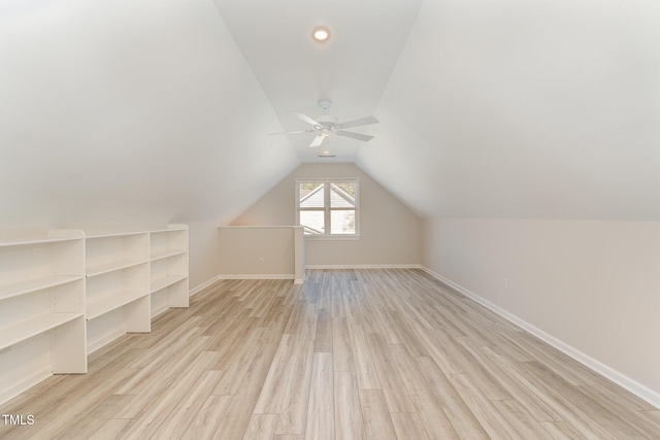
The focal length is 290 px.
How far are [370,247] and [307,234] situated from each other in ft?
5.27

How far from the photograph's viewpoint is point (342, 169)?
7215 millimetres

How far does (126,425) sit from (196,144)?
94.6 inches

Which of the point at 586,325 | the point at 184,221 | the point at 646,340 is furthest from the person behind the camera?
the point at 184,221

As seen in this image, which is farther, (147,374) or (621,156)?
(147,374)

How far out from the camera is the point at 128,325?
3.21m

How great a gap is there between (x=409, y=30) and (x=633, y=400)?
10.2ft

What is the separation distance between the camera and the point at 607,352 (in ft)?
7.50

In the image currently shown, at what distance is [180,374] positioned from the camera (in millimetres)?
2336

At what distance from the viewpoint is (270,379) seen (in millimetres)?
2256

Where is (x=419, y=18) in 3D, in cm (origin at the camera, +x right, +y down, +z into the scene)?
(65, -148, 211)

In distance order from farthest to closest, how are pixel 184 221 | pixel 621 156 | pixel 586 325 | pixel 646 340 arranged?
1. pixel 184 221
2. pixel 586 325
3. pixel 646 340
4. pixel 621 156

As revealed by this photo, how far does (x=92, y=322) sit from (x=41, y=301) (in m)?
0.56

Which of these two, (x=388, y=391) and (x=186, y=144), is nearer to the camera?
(x=388, y=391)

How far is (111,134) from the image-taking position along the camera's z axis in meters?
2.07

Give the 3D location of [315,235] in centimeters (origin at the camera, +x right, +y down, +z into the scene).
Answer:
(-37, 39, 723)

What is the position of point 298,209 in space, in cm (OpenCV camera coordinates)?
(-79, -26, 726)

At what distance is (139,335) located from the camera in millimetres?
3137

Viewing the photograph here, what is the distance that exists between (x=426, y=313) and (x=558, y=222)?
1.82 meters

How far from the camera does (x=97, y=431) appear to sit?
67.6 inches

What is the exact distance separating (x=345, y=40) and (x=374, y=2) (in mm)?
428

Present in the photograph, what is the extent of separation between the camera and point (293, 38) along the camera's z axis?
2332mm
